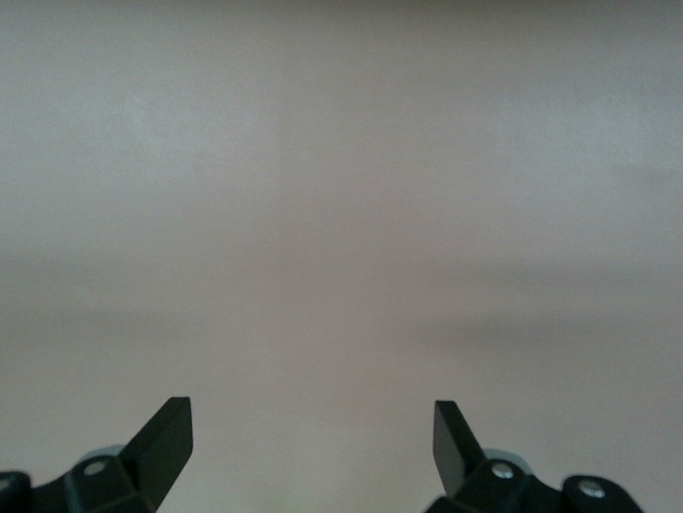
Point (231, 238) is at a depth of 57 cm.
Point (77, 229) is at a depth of 58 cm.
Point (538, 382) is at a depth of 60 cm.
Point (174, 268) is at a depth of 58 cm.
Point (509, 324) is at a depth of 59 cm.
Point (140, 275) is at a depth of 59 cm.
